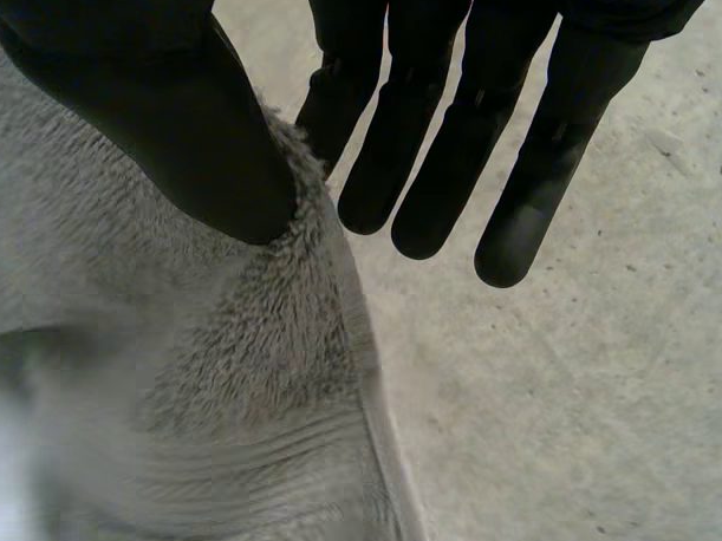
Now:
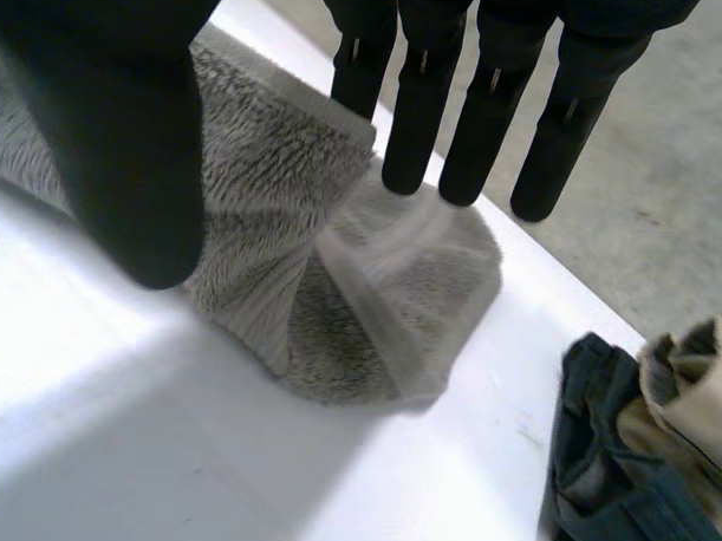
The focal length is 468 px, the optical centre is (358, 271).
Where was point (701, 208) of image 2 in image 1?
[472, 426]
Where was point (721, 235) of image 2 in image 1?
[484, 452]
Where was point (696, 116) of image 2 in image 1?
[474, 353]
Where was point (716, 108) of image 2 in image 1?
[487, 351]
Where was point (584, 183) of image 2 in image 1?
[392, 384]
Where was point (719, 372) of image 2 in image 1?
out of view
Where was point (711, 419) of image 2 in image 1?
out of view
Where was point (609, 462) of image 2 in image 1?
out of view
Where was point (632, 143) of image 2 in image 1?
[429, 361]
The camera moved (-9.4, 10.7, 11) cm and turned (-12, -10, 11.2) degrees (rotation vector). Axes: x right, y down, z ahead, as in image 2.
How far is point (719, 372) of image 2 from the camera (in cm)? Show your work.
In image 1: out of view, so can't triangulate
Depth by eye ≈ 18.3 cm
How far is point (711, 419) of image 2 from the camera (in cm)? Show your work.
In image 1: out of view, so can't triangulate
Depth by eye ≈ 18.0 cm
